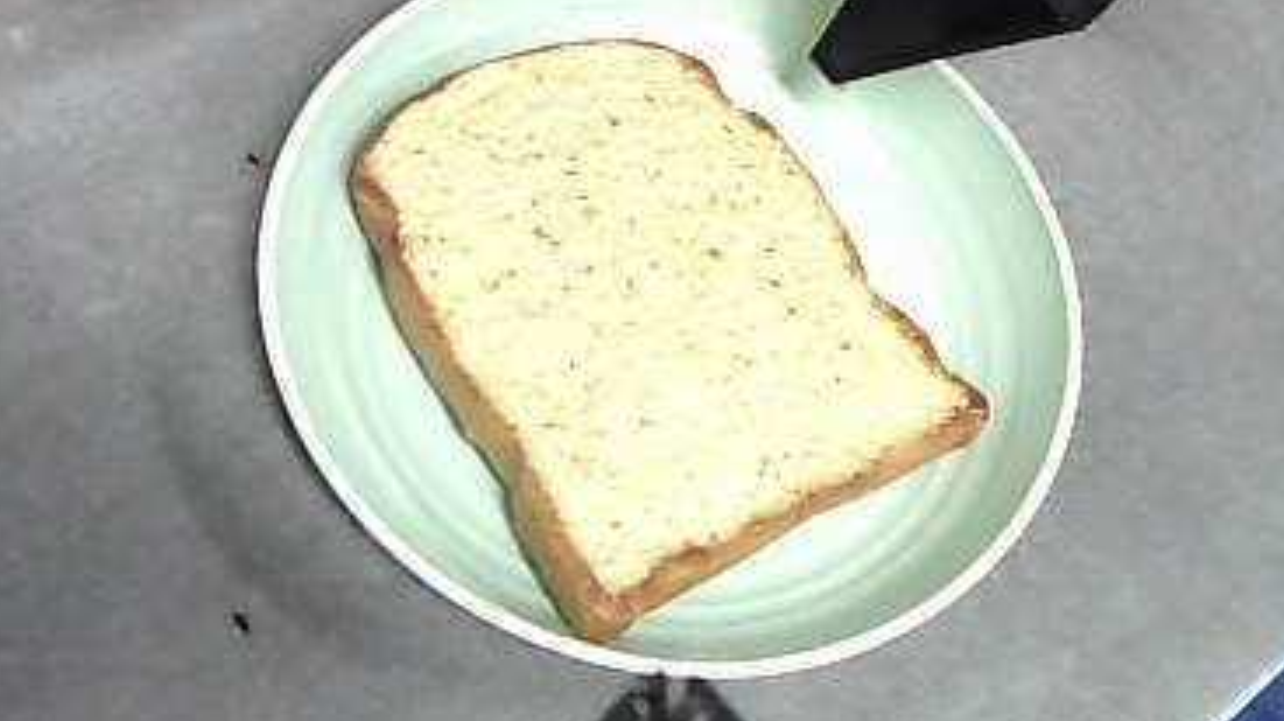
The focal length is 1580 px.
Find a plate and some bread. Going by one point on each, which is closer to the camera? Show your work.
Plate: pixel (935, 194), depth ~ 41.8 cm
Bread: pixel (631, 299), depth ~ 37.8 cm
Compare the depths: 37.8 < 41.8
Closer to the camera: bread
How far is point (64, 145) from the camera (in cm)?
39.4
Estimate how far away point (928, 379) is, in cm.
38.3
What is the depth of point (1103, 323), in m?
0.424
